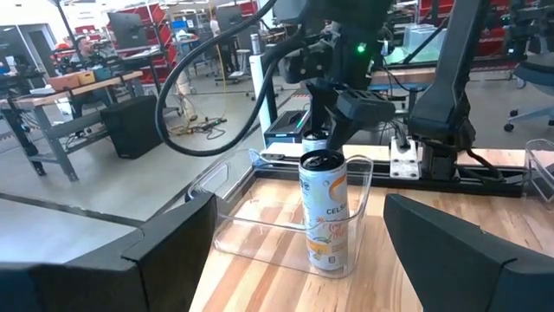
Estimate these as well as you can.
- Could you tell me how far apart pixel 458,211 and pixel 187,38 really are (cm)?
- roughly 506.7cm
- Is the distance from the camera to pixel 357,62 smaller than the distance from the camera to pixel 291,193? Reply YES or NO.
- YES
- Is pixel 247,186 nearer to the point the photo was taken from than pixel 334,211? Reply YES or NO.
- NO
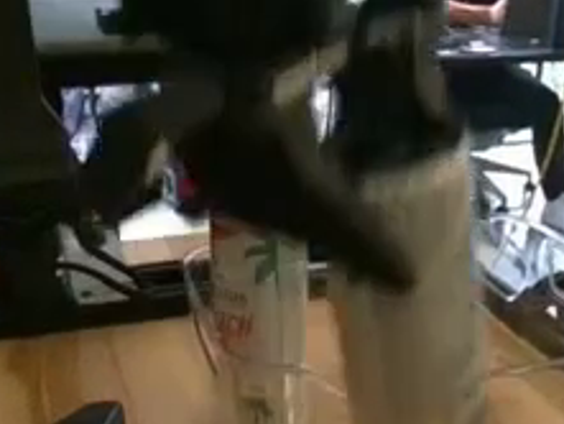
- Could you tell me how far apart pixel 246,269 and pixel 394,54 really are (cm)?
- roughly 20.0cm
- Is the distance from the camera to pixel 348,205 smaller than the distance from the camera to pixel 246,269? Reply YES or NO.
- YES
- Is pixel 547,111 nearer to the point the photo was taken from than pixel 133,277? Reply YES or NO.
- NO
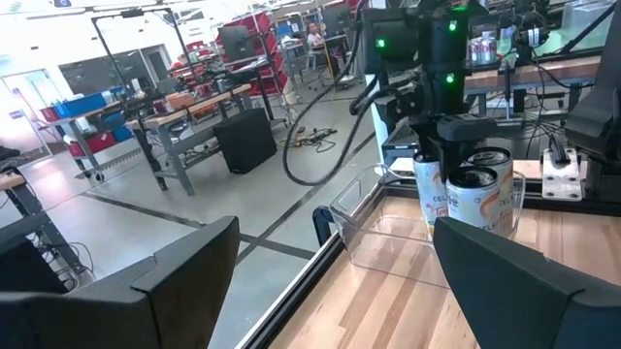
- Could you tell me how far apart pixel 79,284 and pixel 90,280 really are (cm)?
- roughly 8.7cm
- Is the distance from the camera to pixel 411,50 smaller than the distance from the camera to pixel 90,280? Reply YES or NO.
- YES
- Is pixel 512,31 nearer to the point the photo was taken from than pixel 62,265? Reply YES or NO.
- YES
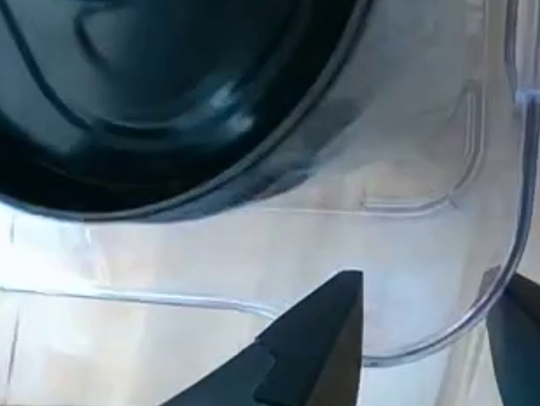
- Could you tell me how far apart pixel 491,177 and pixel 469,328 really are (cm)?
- roughly 5.6cm
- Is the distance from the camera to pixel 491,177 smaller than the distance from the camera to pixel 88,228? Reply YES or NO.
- YES
